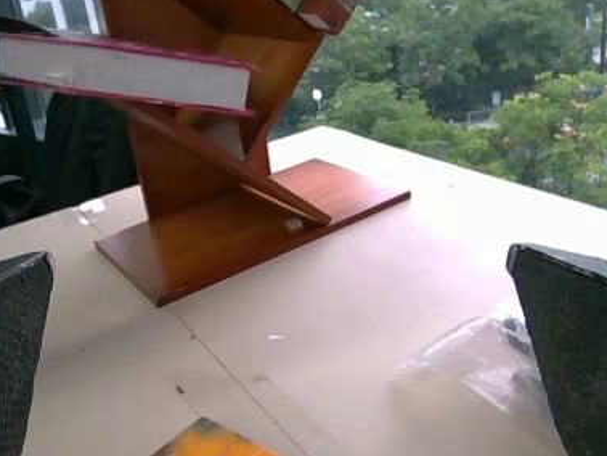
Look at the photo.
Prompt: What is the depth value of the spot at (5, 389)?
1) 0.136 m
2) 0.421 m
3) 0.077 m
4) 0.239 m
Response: 3

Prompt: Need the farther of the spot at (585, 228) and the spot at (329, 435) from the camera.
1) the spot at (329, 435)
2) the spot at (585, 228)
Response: 2

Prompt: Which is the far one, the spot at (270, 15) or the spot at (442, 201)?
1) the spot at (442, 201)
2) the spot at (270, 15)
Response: 1

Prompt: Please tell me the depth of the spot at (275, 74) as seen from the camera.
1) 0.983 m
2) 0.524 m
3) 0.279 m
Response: 2

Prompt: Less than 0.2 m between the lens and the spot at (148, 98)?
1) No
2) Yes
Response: 1

